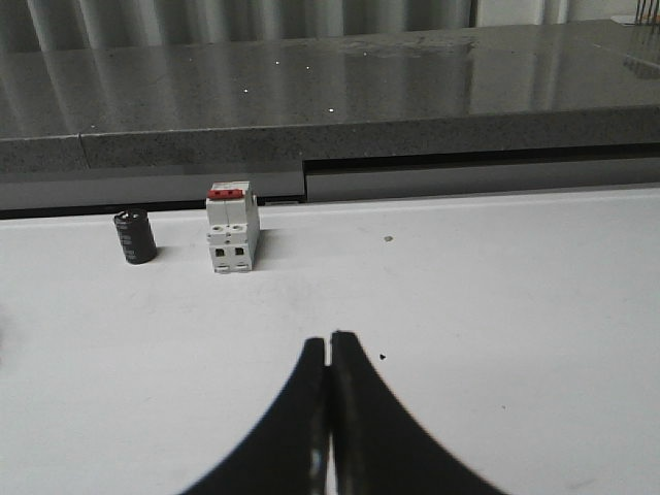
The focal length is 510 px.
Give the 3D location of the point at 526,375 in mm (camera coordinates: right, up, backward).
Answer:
(131, -92, -336)

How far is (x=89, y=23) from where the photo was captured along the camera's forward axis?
0.994 meters

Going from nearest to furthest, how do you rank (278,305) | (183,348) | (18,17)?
1. (183,348)
2. (278,305)
3. (18,17)

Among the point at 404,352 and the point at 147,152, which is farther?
the point at 147,152

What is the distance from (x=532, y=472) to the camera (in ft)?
0.907

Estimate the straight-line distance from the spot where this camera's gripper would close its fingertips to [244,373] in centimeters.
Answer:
25.3

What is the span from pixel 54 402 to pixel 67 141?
0.973 feet

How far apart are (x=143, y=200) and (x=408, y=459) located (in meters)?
0.564

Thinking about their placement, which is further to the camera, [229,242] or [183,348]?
[229,242]

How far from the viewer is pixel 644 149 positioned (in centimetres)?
56.5

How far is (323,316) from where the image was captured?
0.404 metres

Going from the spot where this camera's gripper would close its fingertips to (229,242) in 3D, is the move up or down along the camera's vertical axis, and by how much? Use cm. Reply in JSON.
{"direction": "up", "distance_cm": 2.5}

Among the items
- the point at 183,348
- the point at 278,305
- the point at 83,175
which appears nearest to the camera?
the point at 183,348

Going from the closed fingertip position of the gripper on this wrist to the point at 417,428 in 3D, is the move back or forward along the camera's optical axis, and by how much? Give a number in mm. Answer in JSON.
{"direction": "back", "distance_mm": 40}

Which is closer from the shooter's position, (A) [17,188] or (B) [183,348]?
(B) [183,348]

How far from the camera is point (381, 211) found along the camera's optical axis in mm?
554

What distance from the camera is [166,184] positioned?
22.47 inches

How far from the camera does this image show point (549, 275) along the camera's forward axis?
17.05 inches

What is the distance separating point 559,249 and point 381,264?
0.165m

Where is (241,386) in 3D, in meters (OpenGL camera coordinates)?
(-0.057, -0.102, -0.345)

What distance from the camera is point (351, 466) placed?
0.247 ft

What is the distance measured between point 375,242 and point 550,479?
0.265 m

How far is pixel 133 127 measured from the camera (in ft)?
1.797

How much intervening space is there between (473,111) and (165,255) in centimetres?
34.6

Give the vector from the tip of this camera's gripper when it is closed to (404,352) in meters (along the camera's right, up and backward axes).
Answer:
(0.053, -0.051, -0.246)

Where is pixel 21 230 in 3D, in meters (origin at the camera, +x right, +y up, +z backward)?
(-0.338, 0.006, -0.567)

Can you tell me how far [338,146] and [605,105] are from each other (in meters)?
0.275
